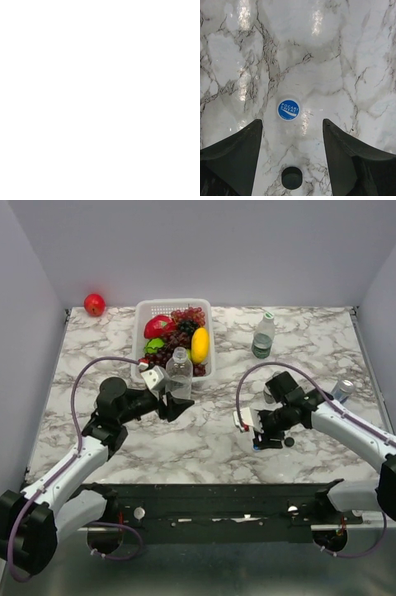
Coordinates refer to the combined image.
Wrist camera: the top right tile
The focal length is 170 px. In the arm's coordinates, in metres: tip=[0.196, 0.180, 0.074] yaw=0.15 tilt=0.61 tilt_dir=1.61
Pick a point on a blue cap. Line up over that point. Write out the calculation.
Blue cap: pixel (288, 109)
Going straight down, the gripper lands at: (290, 107)
Gap right in the image: about -0.002 m
Gap up in the image: about -0.002 m
Image right, in the arm's axes = (cos(yaw), sin(yaw)) = (cos(0.15), sin(0.15)) = (0.989, 0.149)
Image up, in the arm's axes = (-sin(yaw), cos(yaw)) = (-0.149, 0.989)
Move = gap right * image right + gap up * image up = -0.002 * (0.989, 0.149) + (-0.002) * (-0.149, 0.989) = (-0.002, -0.002) m
Goal = tip + move = (0.196, 0.180) + (-0.002, -0.002) = (0.194, 0.178) m
Length of the move = sqrt((-0.002)^2 + (-0.002)^2) = 0.003 m
Lined up before the move (within 0.02 m)? 0.003 < 0.02, so yes
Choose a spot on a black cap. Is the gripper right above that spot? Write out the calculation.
Black cap: pixel (292, 177)
Going straight down, the gripper lands at: (290, 107)
Gap right in the image: about 0.001 m
Gap up in the image: about -0.102 m
Image right, in the arm's axes = (cos(yaw), sin(yaw)) = (cos(0.15), sin(0.15)) = (0.989, 0.149)
Image up, in the arm's axes = (-sin(yaw), cos(yaw)) = (-0.149, 0.989)
Move = gap right * image right + gap up * image up = 0.001 * (0.989, 0.149) + (-0.102) * (-0.149, 0.989) = (0.016, -0.101) m
Goal = tip + move = (0.196, 0.180) + (0.016, -0.101) = (0.212, 0.079) m
Length of the move = sqrt(0.016^2 + (-0.101)^2) = 0.102 m
Lined up (within 0.02 m)? 0.102 >= 0.02, so no
